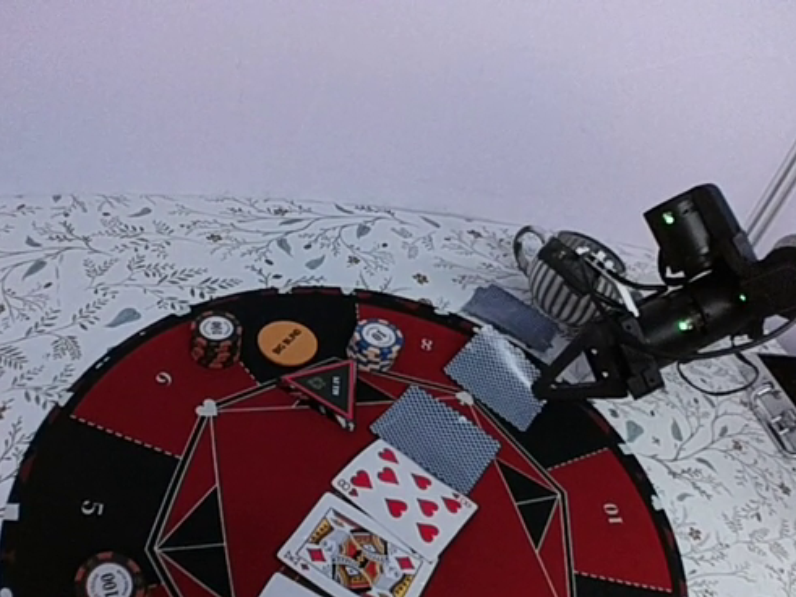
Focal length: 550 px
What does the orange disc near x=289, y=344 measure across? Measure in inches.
1.8
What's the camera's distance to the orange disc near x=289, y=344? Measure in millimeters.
429
